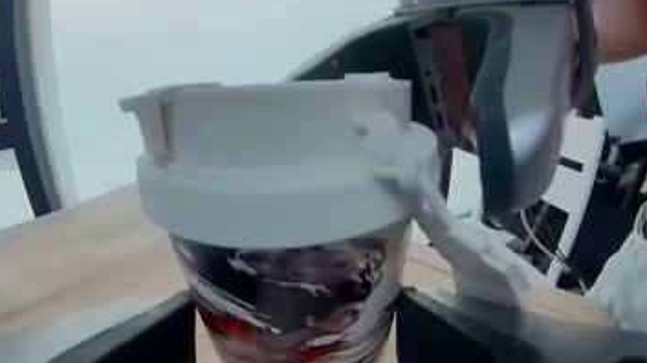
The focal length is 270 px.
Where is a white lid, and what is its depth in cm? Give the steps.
Position in the image: (263, 165)
Endpoints: (264, 84), (273, 247)
Span in pixels = √((273 - 264)² + (247 - 84)²) = 163 px
True span ≈ 3.6 cm
Distance = focal length × true span / span in pixels = 270 × 3.6 / 163 = 6.0 cm
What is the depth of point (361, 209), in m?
0.062
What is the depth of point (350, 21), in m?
1.021
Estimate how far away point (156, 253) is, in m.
0.309
